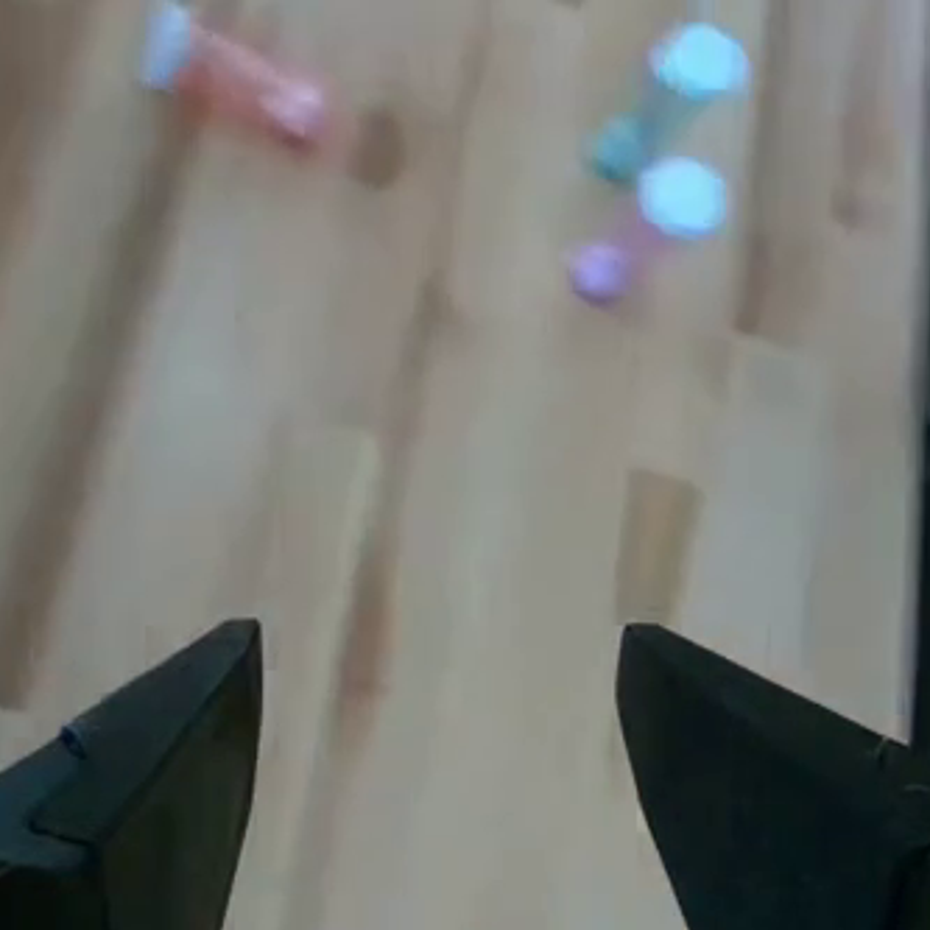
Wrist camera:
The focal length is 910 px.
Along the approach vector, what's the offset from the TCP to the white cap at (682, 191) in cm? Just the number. 21.3
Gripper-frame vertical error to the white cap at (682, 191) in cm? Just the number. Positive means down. -5.3
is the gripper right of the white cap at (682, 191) Nope.
